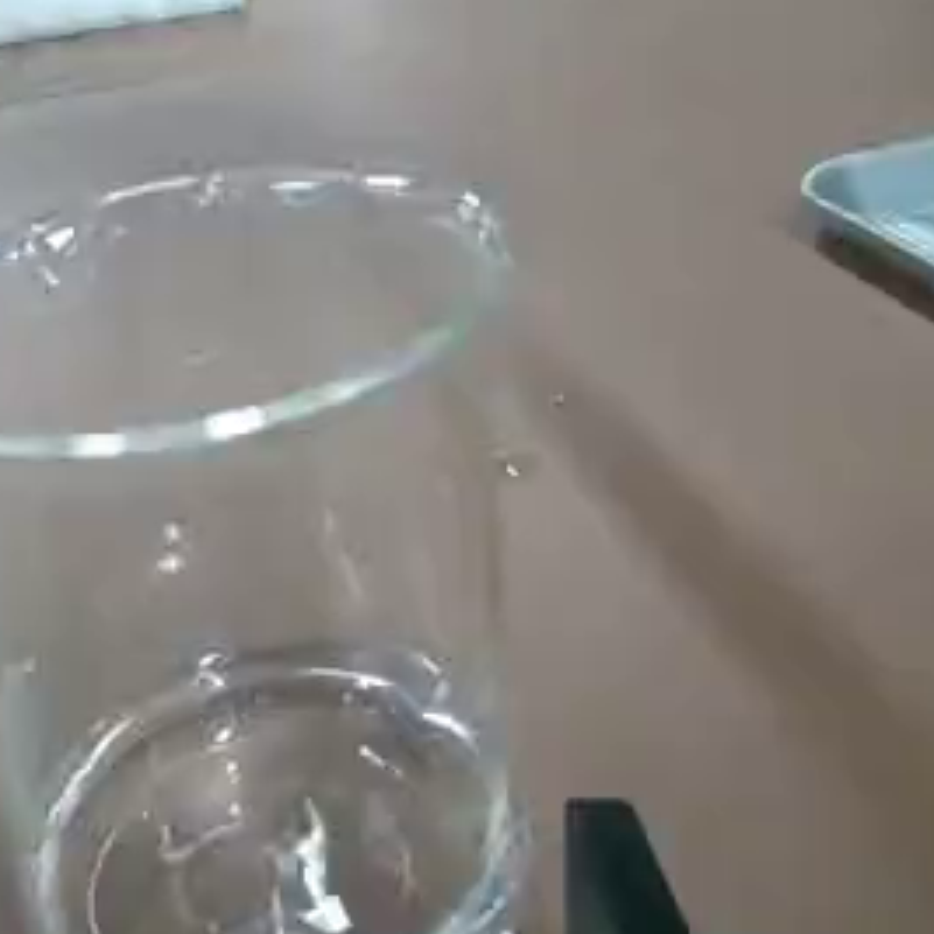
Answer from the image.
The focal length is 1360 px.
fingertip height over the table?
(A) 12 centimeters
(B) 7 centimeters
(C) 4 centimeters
C

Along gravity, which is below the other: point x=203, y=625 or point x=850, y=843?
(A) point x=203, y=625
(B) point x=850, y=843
B

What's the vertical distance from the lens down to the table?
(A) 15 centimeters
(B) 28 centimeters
A

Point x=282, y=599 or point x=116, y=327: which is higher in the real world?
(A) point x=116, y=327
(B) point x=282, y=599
A

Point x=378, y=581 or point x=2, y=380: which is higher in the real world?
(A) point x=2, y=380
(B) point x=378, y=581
A

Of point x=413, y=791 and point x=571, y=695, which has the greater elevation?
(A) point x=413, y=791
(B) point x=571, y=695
A

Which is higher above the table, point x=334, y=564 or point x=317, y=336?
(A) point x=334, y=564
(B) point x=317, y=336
B

